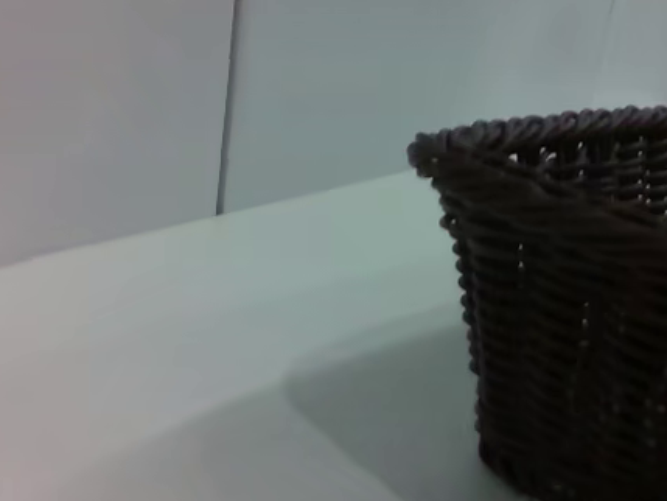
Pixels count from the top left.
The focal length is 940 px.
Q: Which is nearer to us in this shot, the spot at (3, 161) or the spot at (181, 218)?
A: The spot at (3, 161)
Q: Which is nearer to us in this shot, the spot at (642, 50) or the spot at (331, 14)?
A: The spot at (331, 14)
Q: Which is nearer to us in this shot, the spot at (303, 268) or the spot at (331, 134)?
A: The spot at (303, 268)
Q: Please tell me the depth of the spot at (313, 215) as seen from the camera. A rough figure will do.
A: 53 centimetres
